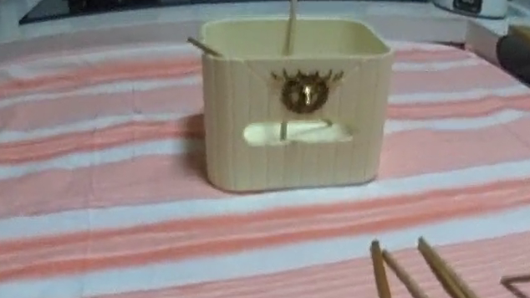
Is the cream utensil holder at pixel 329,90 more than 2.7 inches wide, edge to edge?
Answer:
yes
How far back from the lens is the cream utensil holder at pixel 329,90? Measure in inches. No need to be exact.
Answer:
16
